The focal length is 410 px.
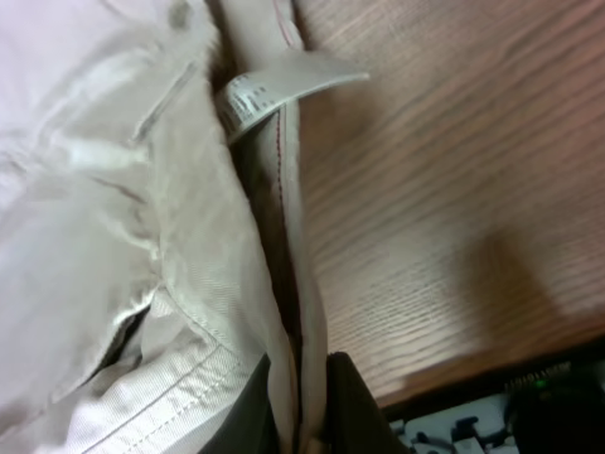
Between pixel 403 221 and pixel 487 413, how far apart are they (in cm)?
13.4

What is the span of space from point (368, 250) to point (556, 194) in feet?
0.406

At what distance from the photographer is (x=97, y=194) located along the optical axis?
283mm

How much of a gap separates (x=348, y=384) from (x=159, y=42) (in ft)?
0.810

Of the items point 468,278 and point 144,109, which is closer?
point 144,109

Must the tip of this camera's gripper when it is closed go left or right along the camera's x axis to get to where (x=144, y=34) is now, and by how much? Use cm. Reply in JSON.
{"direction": "left", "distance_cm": 9.9}

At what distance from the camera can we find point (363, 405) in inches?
2.62

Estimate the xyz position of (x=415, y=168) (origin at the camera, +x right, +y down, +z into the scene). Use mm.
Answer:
(74, -38, 266)

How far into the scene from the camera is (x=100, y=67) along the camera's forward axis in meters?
0.264

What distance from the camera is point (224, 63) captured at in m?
0.243

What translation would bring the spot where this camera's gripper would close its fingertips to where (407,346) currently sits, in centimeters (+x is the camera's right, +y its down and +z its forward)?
(7.9, 5.6, 21.4)

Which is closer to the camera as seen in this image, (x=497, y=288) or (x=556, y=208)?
(x=556, y=208)

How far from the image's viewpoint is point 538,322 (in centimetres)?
28.2

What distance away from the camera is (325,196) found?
28.4 centimetres

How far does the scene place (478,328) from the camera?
0.293 meters

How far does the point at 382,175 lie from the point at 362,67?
0.070 m

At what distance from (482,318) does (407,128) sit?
0.477 feet

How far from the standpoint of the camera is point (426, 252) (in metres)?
0.282

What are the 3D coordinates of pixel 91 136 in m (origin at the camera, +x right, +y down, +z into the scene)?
(-0.139, -0.060, 0.269)

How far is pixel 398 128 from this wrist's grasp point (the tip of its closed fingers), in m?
0.201

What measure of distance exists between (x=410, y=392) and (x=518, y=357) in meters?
0.079

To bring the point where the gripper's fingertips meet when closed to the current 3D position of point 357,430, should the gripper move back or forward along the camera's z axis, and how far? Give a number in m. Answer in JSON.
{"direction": "back", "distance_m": 0.036}

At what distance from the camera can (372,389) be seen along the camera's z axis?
0.318 meters

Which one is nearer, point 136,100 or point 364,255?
point 136,100

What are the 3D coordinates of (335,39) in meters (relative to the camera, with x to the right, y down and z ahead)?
(0.021, -0.115, 0.251)
